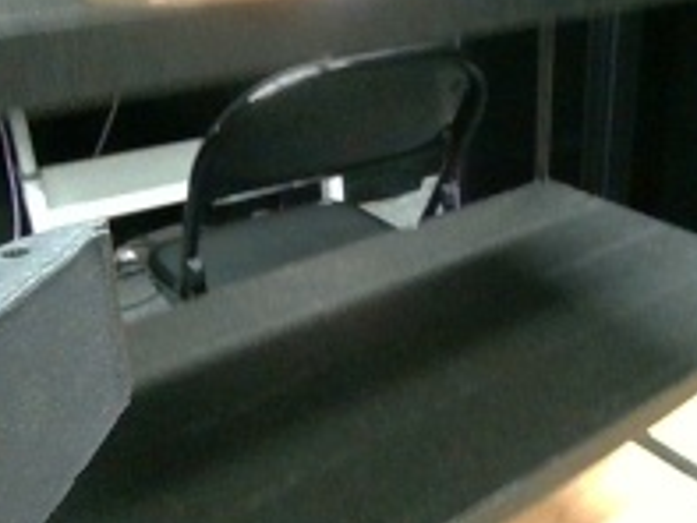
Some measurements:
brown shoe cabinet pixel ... not in view
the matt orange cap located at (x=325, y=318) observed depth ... not visible
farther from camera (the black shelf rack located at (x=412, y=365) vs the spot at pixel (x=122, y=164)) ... the spot at pixel (x=122, y=164)
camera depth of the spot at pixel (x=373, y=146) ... 1009 mm
